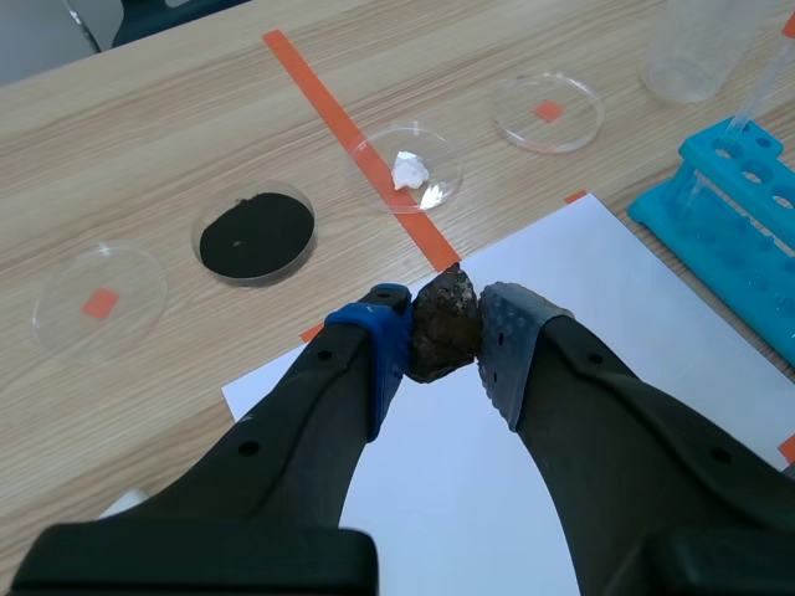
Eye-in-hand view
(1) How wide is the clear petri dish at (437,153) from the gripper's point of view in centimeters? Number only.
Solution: 9
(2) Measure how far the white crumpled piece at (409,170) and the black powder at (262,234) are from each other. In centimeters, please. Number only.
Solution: 12
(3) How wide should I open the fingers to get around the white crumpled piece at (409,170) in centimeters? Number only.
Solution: 3
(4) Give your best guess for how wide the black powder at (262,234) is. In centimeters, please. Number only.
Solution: 8
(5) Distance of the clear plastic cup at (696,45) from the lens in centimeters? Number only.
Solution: 37
